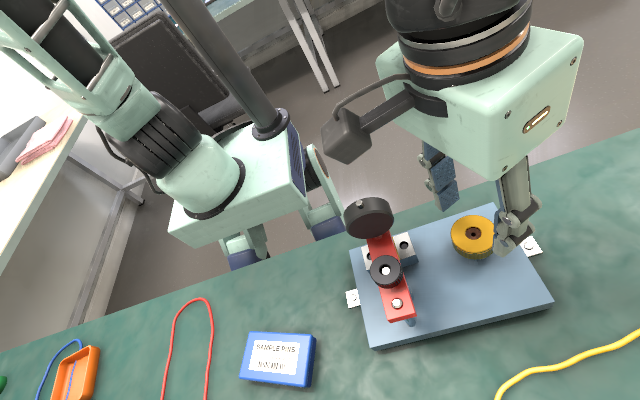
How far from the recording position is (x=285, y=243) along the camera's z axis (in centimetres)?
157.4

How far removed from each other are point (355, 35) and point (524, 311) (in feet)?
8.221

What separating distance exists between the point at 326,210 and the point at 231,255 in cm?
29.3

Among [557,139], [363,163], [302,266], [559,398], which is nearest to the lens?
[559,398]

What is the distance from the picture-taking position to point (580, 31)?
1543mm

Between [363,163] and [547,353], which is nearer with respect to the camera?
[547,353]

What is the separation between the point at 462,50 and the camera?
14.5cm

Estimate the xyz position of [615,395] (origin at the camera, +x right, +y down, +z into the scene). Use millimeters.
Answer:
(265, 175, 281)

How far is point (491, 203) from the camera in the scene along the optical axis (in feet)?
1.316

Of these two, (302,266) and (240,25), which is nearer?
(302,266)

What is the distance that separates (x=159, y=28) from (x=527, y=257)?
137.2cm

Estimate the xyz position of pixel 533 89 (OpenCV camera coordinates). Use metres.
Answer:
(0.101, -0.052, 0.149)

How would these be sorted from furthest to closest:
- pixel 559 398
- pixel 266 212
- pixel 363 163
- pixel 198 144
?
pixel 363 163, pixel 266 212, pixel 198 144, pixel 559 398

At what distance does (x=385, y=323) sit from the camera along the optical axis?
14.73 inches

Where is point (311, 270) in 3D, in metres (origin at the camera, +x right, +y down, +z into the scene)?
(-0.013, 0.109, 0.483)

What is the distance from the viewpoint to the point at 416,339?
0.364 metres

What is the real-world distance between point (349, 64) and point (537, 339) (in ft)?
7.230

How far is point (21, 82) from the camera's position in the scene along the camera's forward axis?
1890 millimetres

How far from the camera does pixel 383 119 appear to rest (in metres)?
0.190

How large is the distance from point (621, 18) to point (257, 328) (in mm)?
2111

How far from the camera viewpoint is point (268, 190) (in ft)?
1.814

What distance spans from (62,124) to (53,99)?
3.139 feet
